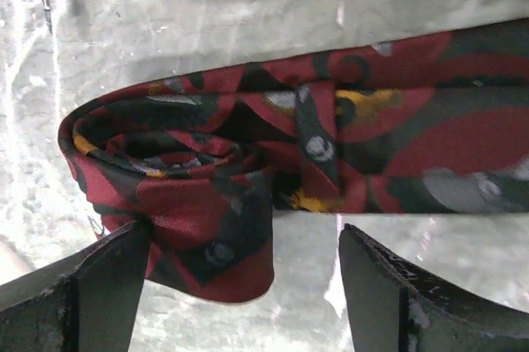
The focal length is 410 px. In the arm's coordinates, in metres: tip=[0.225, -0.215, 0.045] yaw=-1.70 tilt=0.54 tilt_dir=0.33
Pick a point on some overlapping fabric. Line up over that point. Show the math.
Overlapping fabric: pixel (497, 117)
Going straight down, the gripper lands at: (242, 230)
Error right in the image ≈ 0.078 m
Error up in the image ≈ 0.043 m
Image right, in the arm's axes = (cos(yaw), sin(yaw)) = (cos(-1.70), sin(-1.70)) = (-0.129, -0.992)
Image up, in the arm's axes = (-sin(yaw), cos(yaw)) = (0.992, -0.129)
Move = error right × image right + error up × image up = 0.078 × (-0.129, -0.992) + 0.043 × (0.992, -0.129) = (0.033, -0.083) m
Target = tip + move = (0.225, -0.215) + (0.033, -0.083) = (0.258, -0.298) m
Distance to move = √(0.033² + (-0.083)²) = 0.089 m
Lined up before moving (within 0.02 m)? 0.089 ≥ 0.02, so no
